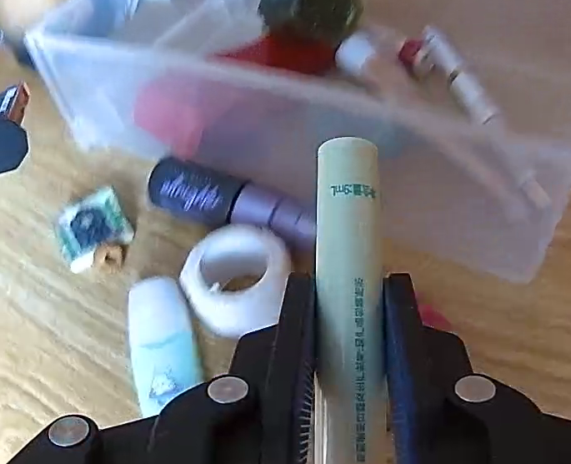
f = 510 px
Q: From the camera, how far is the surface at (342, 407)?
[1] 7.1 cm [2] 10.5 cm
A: 2
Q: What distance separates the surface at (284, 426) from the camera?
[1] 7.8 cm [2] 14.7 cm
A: 1
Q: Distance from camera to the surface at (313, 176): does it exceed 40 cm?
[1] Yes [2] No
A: 2
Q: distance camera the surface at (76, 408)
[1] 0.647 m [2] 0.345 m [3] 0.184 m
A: 3
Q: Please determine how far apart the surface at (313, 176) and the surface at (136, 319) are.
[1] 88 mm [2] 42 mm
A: 1
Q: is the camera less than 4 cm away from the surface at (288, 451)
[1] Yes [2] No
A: 2
